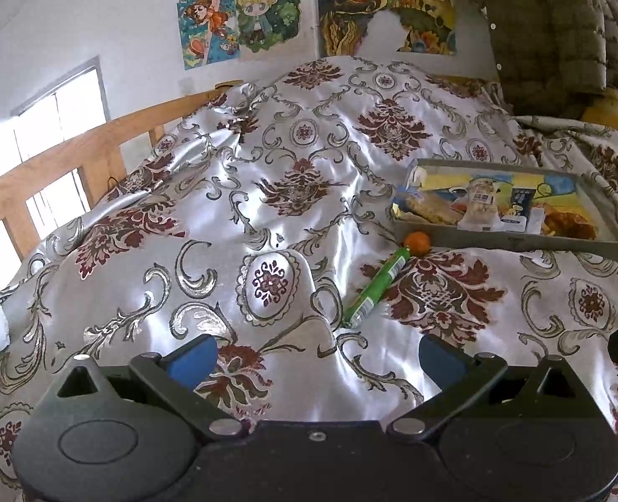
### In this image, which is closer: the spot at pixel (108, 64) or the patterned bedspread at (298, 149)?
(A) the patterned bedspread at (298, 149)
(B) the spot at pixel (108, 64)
(A) the patterned bedspread at (298, 149)

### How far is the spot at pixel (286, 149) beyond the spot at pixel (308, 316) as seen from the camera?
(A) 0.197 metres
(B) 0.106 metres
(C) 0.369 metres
(C) 0.369 metres

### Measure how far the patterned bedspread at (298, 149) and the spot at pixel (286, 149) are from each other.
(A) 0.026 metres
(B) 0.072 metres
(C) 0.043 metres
(A) 0.026 metres

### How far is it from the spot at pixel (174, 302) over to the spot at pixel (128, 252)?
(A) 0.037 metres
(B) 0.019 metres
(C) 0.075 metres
(C) 0.075 metres

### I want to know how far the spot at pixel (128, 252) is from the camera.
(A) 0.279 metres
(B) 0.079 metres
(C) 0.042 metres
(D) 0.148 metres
(A) 0.279 metres

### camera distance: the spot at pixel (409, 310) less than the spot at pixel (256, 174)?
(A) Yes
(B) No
(A) Yes

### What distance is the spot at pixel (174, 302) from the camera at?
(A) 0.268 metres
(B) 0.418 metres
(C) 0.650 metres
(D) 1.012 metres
(A) 0.268 metres

